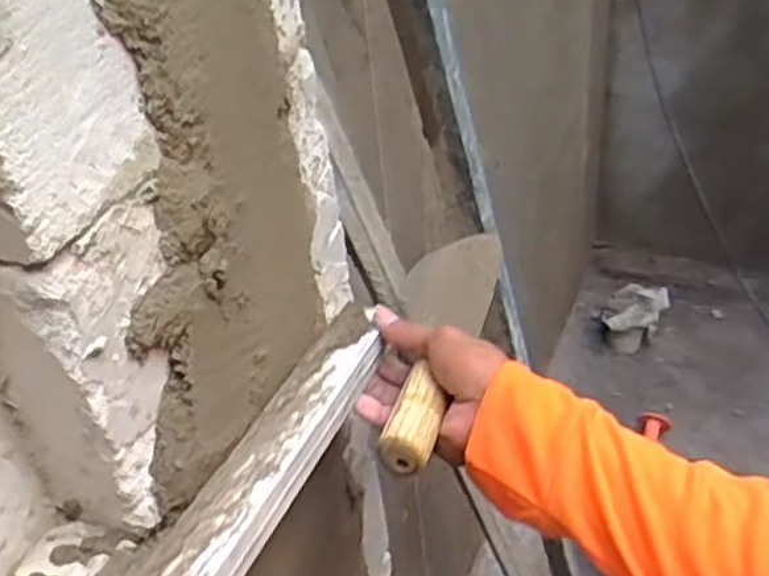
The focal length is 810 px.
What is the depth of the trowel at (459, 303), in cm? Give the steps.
Edges: (464, 238), (400, 474)
Real span: about 19.9 cm
Apparent span = sqrt((464 - 400)^2 + (474 - 238)^2) = 245 px
Depth = focal length * real span / apparent span = 810 * 19.9 / 245 = 65.8 cm
